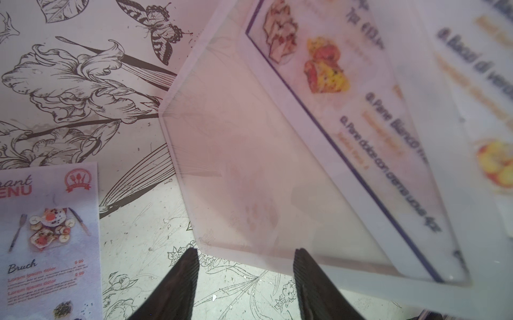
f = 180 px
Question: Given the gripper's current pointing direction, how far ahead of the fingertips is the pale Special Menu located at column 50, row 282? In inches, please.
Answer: 1.3 in

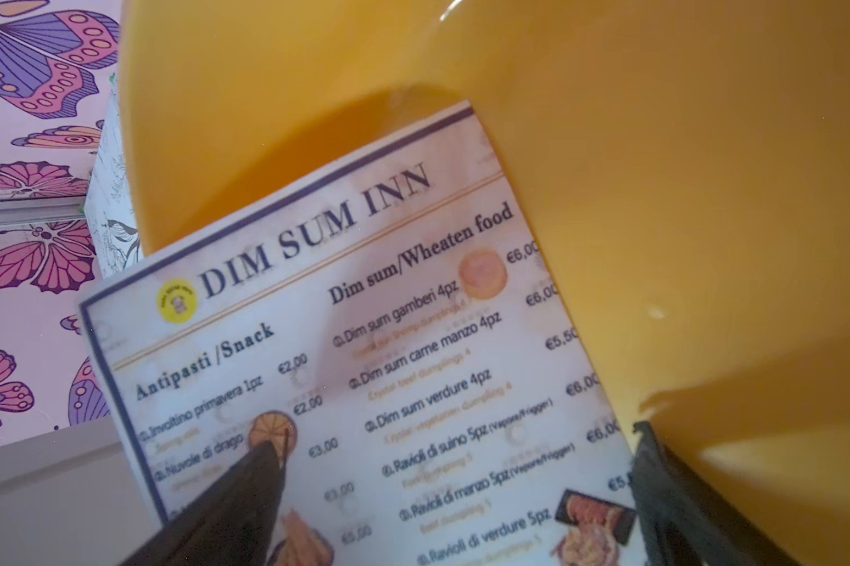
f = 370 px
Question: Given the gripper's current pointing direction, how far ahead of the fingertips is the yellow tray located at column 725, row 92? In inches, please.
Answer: 0.8 in

